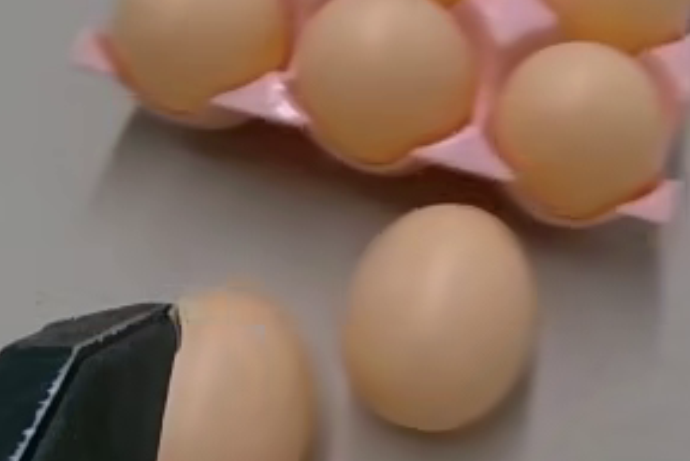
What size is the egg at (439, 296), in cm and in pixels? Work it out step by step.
Real size ≈ 4.6 cm
Endpoints: (439, 206), (439, 431)
Apparent size = 431 − 206 = 225 px
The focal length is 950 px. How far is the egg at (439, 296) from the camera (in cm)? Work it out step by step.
Depth = focal length × real size ÷ apparent size = 950 × 4.6 ÷ 225 = 19.4 cm
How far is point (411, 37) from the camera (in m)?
0.20
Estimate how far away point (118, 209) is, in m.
0.22
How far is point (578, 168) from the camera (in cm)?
20.1
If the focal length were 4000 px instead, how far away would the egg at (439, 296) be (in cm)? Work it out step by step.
Depth = focal length × real size ÷ apparent size = 4000 × 4.6 ÷ 225 = 81.8 cm
